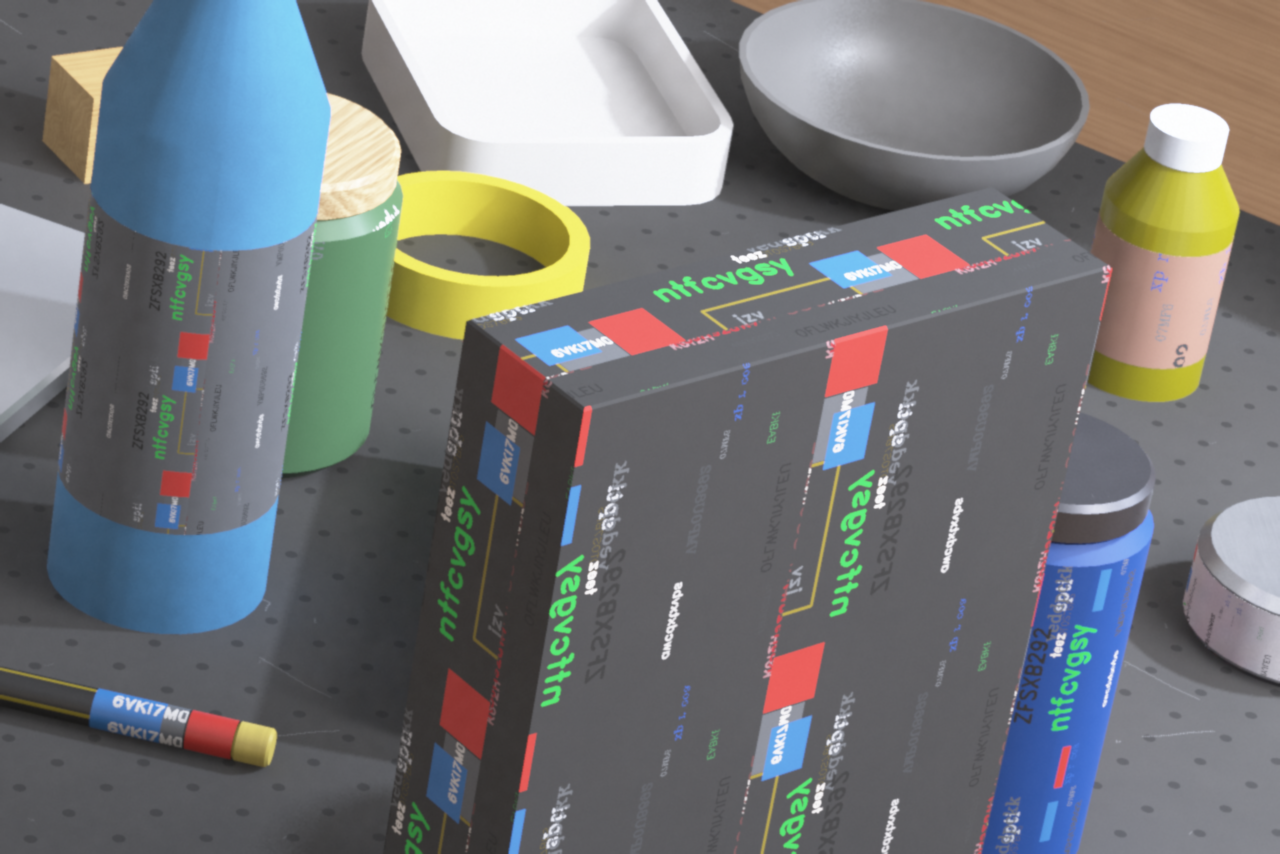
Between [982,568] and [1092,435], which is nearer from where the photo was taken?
[982,568]

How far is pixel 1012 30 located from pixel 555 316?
2.554ft

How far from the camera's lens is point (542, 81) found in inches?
87.78

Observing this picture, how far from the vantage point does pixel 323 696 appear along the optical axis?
1.812 meters

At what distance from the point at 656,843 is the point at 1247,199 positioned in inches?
106.58

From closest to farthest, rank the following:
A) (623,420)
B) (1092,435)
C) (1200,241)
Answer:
(623,420) → (1092,435) → (1200,241)

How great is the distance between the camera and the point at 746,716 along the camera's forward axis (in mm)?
1566

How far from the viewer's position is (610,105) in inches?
87.40

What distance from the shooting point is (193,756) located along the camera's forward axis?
1.769m

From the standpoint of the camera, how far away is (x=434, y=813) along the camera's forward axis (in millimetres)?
1551

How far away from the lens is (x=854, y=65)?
2.248 metres

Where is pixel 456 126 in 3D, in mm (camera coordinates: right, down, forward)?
(-73, -119, 2126)

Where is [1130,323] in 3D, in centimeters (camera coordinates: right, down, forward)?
(18.8, -4.0, 206.2)

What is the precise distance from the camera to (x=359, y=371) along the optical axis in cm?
191.9

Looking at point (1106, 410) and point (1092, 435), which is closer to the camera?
point (1092, 435)

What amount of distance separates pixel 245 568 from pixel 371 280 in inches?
4.98

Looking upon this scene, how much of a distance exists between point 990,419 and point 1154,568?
41.0 cm
